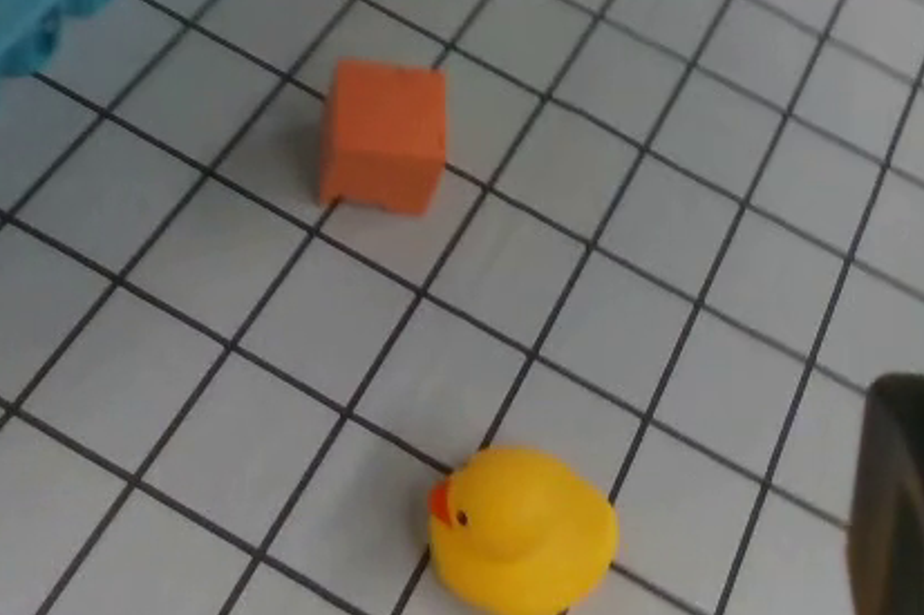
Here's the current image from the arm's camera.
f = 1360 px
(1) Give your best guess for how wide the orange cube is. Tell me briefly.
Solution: That'd be about 38 mm.
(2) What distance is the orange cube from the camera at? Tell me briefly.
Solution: The orange cube sits about 414 mm away.
